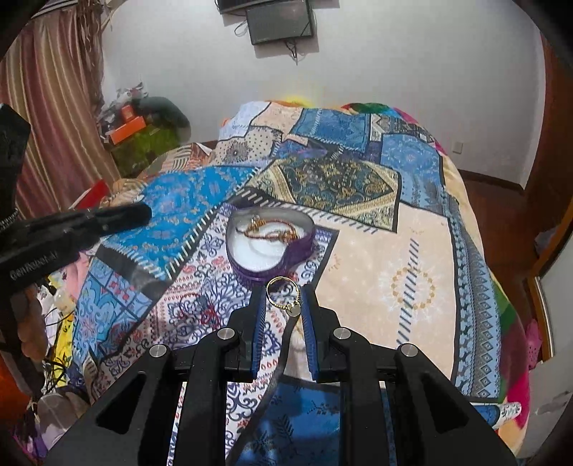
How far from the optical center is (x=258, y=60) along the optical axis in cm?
110.8

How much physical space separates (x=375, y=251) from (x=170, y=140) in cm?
181.5

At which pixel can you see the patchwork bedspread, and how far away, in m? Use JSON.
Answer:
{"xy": [412, 257], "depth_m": 0.231}

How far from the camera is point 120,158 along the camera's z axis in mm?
1360

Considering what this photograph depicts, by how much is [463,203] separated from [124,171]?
6.893ft

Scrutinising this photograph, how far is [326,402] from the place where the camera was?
117 mm

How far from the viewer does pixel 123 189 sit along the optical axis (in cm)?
86.9

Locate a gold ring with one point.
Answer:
(280, 294)

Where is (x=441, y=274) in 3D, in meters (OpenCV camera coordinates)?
(0.193, 0.044, 0.209)

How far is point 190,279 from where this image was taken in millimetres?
253

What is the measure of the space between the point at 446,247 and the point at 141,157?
1.747 metres

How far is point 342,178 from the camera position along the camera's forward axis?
0.331 meters

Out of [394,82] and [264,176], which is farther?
[394,82]

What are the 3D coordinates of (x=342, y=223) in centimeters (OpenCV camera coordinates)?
(8.2, -1.8, 27.7)

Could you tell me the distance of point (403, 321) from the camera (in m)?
0.180

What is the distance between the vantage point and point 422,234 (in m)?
0.257

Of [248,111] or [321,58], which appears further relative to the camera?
[321,58]

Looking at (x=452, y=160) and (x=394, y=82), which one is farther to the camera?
(x=452, y=160)

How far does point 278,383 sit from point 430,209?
0.326 meters

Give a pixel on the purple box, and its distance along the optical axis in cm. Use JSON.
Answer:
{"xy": [270, 247], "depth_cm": 22.6}
